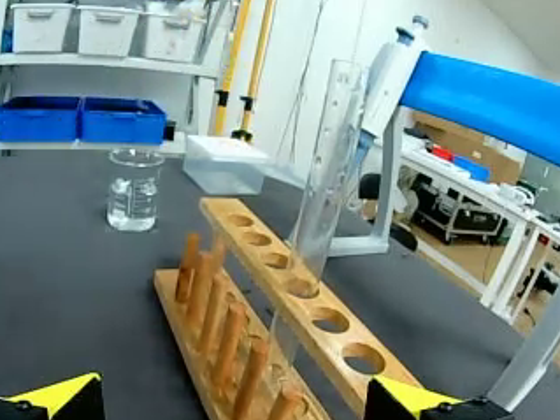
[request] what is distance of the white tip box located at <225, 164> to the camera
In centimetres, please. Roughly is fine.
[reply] 57 centimetres
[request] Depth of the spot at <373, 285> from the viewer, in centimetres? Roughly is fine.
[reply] 41 centimetres
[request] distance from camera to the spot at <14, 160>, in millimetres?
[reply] 542 millimetres
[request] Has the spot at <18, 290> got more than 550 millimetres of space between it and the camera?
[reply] no
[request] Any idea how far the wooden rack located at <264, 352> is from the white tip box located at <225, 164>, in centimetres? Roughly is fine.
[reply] 43 centimetres
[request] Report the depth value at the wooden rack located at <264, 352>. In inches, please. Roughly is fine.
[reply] 7 inches
